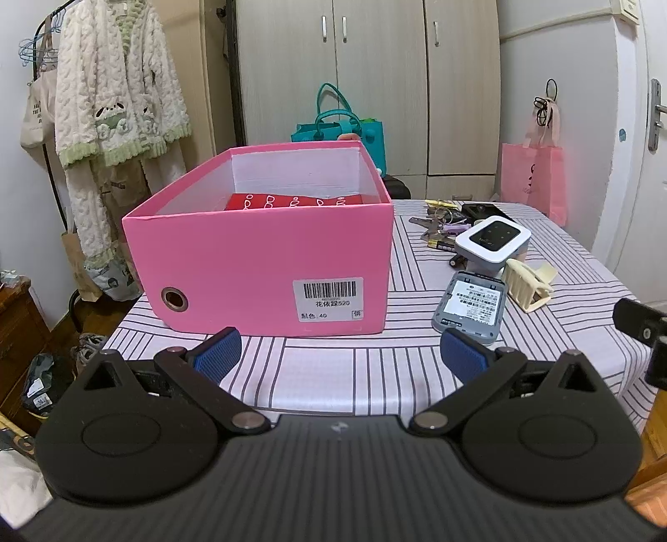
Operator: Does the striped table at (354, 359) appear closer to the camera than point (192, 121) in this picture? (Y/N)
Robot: Y
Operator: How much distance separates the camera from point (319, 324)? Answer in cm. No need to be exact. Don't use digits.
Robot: Twenty-four centimetres
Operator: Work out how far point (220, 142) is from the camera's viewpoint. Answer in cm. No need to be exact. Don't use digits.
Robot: One hundred twenty-three centimetres
